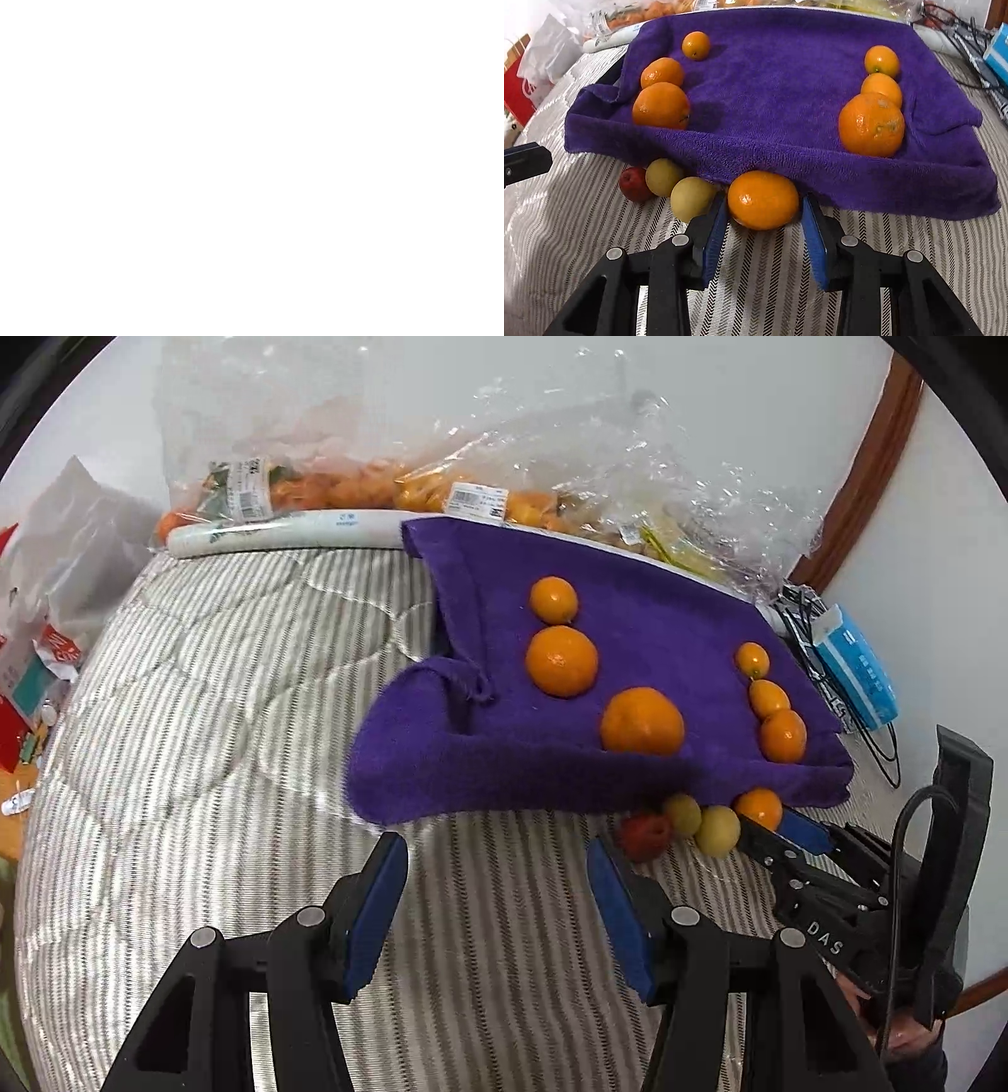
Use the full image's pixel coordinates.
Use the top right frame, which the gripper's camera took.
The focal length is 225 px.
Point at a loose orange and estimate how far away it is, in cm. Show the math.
Pixel: (764, 201)
Edge pixels: (727, 203), (799, 197)
Apparent span = √((799 − 727)² + (203 − 197)²) = 72 px
Physical span ≈ 3.6 cm
Distance from the camera = focal length × physical span / apparent span = 225 × 3.6 / 72 = 11.2 cm
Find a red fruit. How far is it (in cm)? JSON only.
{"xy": [633, 185], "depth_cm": 12.3}
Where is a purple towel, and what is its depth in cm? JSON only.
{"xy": [778, 82], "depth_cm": 19.1}
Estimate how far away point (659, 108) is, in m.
0.14
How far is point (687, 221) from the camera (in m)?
0.12
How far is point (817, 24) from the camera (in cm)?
23.1
